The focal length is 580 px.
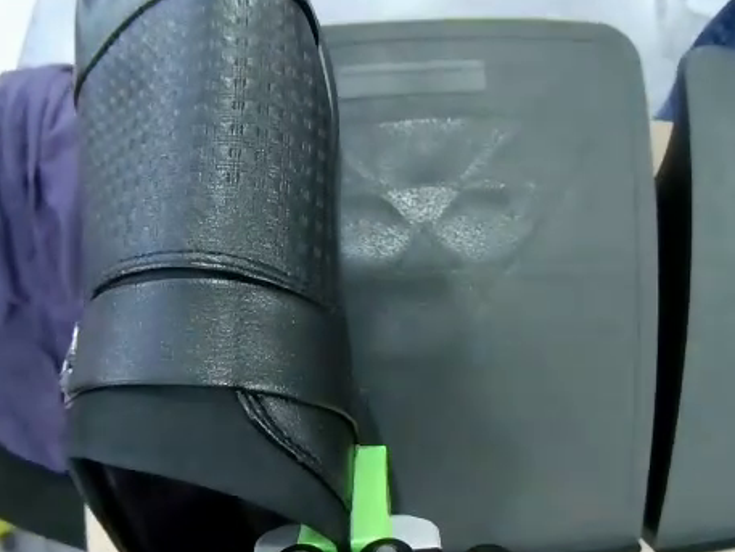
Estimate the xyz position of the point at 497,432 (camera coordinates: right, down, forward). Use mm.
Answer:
(57, 66, 241)

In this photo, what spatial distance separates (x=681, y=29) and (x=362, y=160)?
1.32 metres

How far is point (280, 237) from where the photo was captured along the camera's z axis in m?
0.12

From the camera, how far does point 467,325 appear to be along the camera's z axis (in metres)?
0.24

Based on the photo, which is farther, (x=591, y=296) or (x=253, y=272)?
(x=591, y=296)

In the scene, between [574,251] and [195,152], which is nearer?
[195,152]

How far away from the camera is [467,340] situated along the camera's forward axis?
24.0cm

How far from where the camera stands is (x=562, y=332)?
238 mm

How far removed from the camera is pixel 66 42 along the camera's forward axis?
57.10 inches

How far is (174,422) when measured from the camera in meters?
0.10

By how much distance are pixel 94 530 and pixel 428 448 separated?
228 mm

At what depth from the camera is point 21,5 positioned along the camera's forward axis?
1.49m

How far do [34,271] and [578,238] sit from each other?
0.58 metres

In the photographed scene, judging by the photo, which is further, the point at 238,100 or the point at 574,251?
the point at 574,251

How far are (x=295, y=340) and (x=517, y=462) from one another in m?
0.17

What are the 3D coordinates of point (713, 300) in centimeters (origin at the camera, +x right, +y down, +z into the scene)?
(15.9, 0.8, 23.6)

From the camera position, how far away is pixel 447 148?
235mm
